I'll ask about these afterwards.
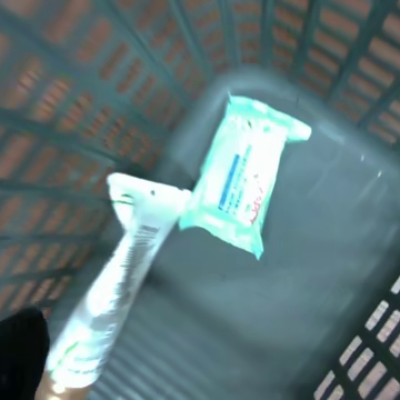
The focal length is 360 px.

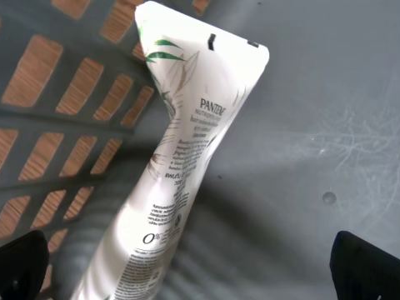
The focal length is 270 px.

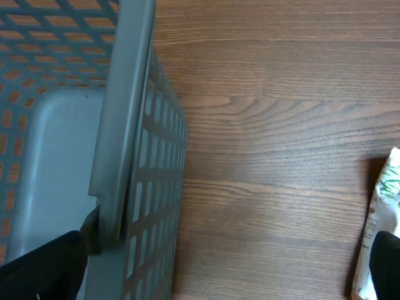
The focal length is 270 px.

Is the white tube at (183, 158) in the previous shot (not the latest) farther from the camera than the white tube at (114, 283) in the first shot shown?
No
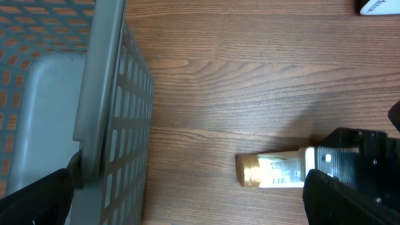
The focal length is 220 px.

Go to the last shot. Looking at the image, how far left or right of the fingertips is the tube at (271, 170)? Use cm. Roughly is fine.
Right 13 centimeters
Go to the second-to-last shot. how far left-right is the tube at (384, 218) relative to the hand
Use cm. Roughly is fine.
Right 20 centimeters
